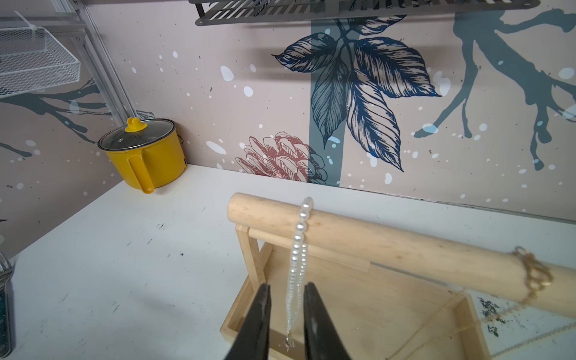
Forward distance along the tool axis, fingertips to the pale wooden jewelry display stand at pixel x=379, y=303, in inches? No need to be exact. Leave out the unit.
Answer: 5
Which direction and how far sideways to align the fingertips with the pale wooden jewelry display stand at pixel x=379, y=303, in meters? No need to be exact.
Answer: 0.14 to the right
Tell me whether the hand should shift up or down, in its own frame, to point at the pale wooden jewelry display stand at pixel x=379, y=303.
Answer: down
